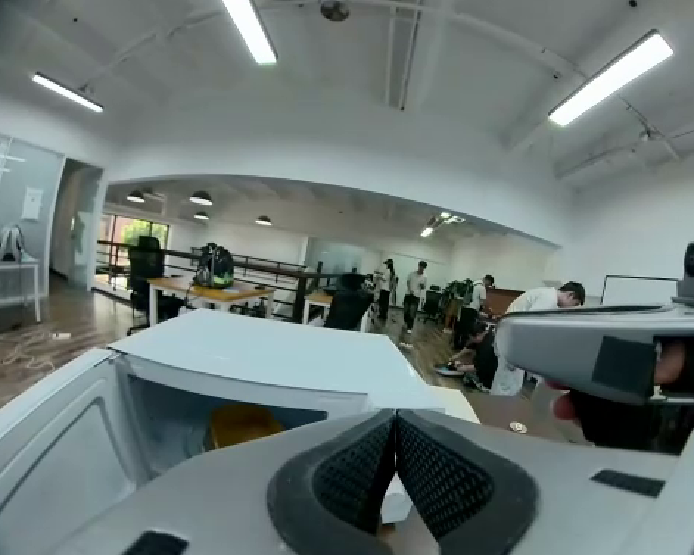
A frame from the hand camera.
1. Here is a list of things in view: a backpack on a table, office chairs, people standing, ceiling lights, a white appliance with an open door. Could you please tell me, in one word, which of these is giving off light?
Lights
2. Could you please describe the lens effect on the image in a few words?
Wide-angle, with curved fisheye distortion
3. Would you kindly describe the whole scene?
This is a bright, open indoor room with white walls, a wooden floor and long ceiling lights. A white box-like appliance with its door open and a gripper are in the foreground. Behind them are tables, chairs, a backpack and several people, some standing and one bending over.
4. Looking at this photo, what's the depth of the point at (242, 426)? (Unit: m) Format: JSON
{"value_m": 0.37}
